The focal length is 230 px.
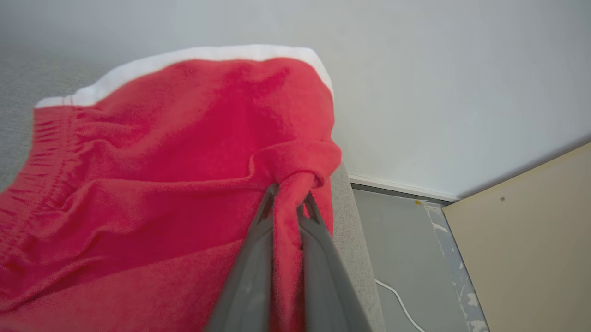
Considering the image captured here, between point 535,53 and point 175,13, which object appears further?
point 535,53

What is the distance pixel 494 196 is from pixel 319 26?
0.87 m

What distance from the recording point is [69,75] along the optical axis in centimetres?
21.0

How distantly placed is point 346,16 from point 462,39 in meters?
0.19

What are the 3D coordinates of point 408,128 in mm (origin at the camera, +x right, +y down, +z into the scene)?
(250, -120, 490)

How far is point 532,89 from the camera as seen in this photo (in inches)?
16.68

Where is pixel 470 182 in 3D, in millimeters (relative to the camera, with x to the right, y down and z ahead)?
(561, -4, 702)

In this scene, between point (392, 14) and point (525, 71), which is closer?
point (392, 14)

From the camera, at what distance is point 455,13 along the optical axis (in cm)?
30.8

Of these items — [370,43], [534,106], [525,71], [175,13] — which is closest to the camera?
[175,13]

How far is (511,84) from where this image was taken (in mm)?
413

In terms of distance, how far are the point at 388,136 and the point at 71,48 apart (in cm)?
57.4

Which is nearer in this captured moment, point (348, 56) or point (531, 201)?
point (348, 56)

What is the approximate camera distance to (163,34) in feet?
1.00

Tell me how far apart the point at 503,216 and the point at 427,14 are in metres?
0.75

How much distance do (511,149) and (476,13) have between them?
0.45 metres

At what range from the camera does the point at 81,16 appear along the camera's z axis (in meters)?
0.28

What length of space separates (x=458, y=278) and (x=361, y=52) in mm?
786

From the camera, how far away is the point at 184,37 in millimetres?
312

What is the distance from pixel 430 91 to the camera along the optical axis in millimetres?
415

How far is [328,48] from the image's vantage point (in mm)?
340

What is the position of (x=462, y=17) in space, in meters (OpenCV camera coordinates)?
(0.247, -0.244, 0.313)

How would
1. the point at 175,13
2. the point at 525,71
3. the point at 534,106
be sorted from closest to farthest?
the point at 175,13, the point at 525,71, the point at 534,106
